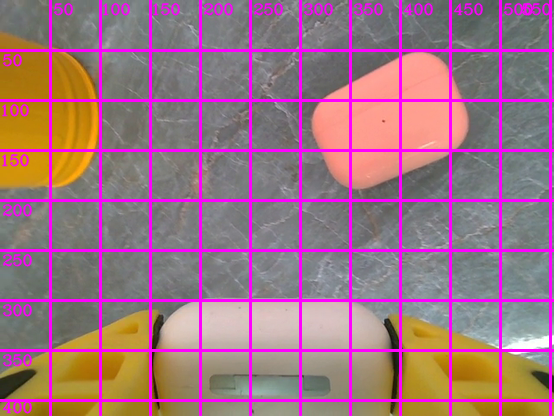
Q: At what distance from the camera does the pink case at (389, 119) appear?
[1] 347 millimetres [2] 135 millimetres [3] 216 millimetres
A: [2] 135 millimetres
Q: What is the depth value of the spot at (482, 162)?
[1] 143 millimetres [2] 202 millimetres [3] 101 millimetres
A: [1] 143 millimetres
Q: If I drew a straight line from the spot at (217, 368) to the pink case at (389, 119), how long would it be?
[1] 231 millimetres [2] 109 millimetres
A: [2] 109 millimetres
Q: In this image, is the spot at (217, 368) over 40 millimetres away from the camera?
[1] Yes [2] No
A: [1] Yes
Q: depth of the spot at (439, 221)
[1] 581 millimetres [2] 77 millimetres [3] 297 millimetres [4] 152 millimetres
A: [4] 152 millimetres
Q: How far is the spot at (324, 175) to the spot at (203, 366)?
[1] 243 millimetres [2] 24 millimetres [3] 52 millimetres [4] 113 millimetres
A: [4] 113 millimetres
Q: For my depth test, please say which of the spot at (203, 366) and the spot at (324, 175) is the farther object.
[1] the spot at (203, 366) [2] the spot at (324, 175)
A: [2] the spot at (324, 175)
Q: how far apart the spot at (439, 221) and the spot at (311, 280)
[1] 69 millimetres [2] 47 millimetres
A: [1] 69 millimetres
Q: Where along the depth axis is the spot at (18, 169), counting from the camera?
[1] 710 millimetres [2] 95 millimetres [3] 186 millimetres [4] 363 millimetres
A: [3] 186 millimetres
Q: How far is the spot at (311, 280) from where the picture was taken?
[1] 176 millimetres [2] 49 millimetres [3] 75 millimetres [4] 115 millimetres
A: [1] 176 millimetres
